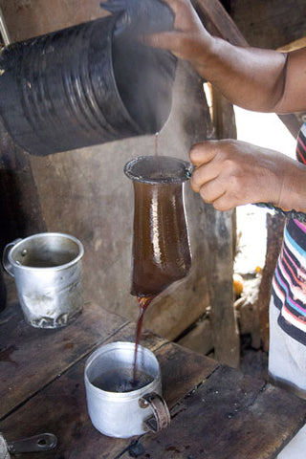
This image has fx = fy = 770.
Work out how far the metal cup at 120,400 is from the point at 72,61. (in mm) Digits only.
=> 419
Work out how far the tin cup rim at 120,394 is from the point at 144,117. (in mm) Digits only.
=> 365
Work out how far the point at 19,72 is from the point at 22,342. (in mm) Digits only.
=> 409
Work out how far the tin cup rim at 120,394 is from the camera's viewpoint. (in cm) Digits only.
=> 92.1
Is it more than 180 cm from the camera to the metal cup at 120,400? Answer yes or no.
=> no
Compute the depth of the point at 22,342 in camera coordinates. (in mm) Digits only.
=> 1154
